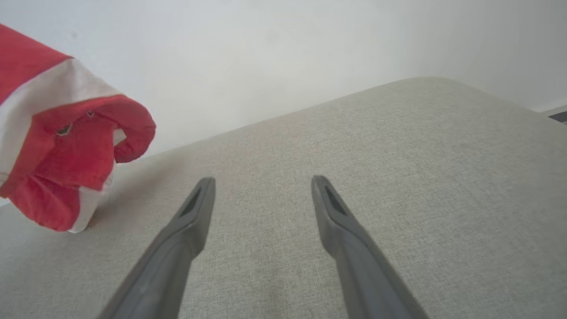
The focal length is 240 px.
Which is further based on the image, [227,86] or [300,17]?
[227,86]

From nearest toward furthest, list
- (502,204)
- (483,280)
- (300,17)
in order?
(483,280) < (502,204) < (300,17)

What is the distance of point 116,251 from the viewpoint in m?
0.241

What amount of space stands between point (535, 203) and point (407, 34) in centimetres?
47.0

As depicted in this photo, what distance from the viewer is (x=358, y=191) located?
0.763 ft

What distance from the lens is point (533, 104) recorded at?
0.640 metres

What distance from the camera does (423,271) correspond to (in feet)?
0.536

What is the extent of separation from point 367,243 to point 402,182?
6.98 inches

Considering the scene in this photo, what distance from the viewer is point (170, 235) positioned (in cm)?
7.6

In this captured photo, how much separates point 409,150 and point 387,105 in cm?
12.4

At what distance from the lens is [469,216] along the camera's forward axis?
188mm

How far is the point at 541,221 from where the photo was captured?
0.561 feet

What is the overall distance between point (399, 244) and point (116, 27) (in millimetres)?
614

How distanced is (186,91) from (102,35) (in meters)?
0.191

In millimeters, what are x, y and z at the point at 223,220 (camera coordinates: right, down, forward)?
(-61, 62, 241)

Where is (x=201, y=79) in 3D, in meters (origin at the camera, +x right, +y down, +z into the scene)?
(-0.184, -0.180, 0.545)

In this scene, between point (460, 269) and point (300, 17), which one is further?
point (300, 17)

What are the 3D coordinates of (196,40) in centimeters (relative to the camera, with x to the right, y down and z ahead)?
(-18.0, -24.7, 50.7)

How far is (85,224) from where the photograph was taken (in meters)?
0.280

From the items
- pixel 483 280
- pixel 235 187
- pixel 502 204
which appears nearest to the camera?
pixel 483 280

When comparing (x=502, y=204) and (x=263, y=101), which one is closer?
(x=502, y=204)

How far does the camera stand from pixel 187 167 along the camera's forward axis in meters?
0.354

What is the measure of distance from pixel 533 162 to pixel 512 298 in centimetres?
13.8
